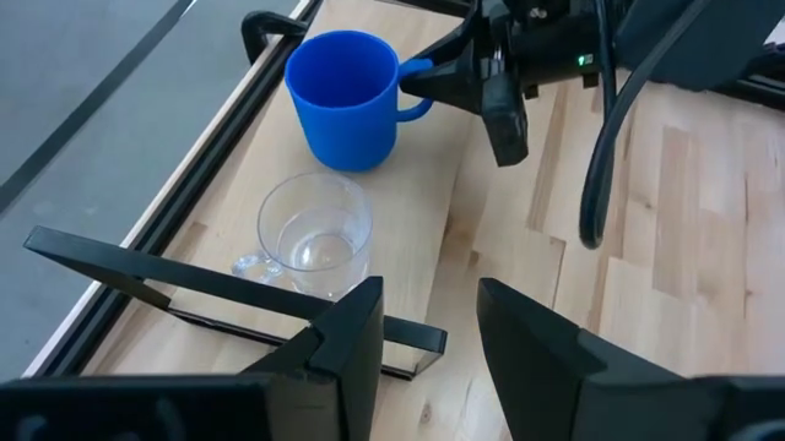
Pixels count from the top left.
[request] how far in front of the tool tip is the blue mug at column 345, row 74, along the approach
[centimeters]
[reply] 26.9 centimeters
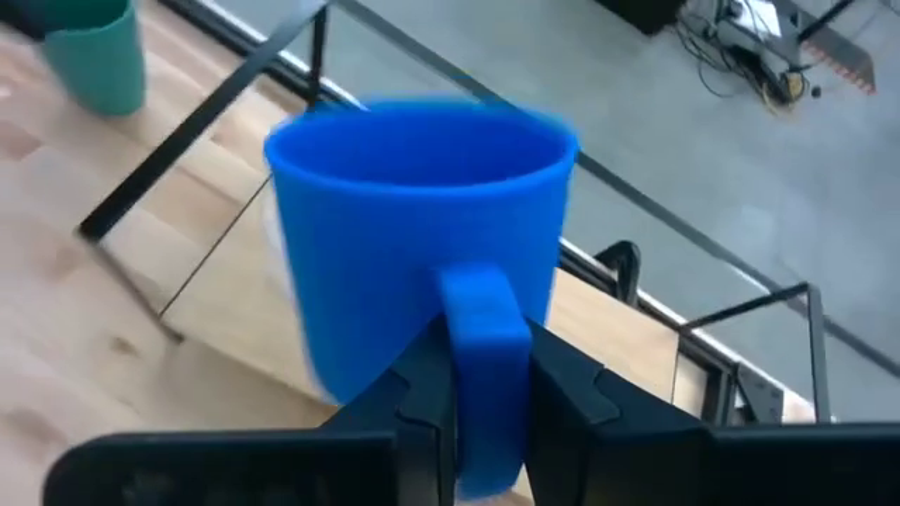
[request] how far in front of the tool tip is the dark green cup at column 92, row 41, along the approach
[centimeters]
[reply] 26.1 centimeters
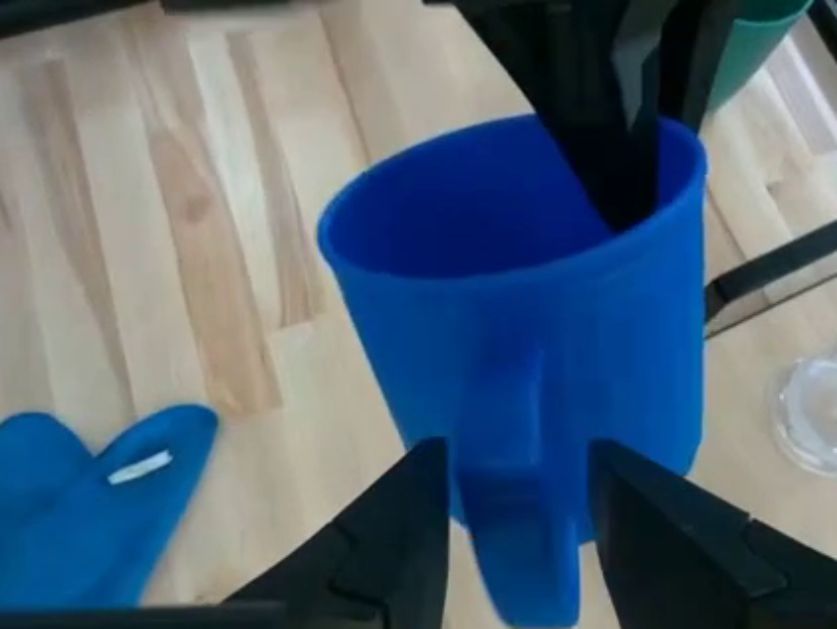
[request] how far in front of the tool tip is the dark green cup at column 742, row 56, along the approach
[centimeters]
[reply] 32.9 centimeters
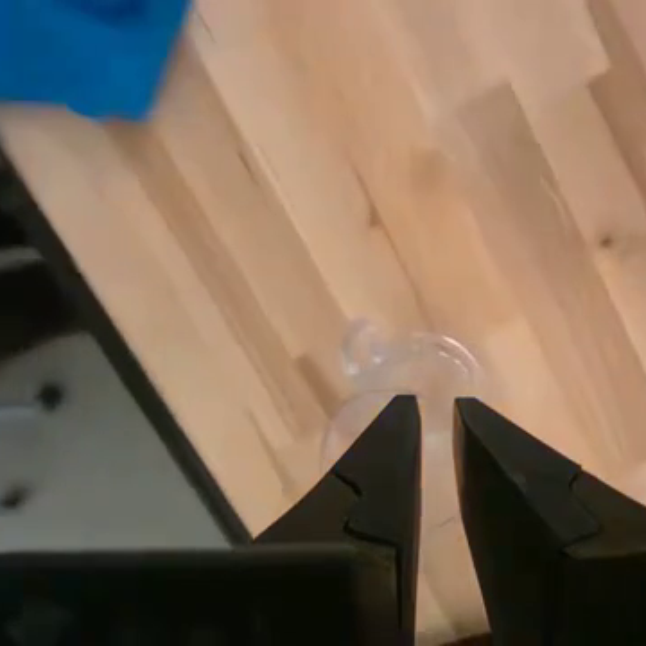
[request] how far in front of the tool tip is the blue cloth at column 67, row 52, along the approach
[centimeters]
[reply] 21.8 centimeters
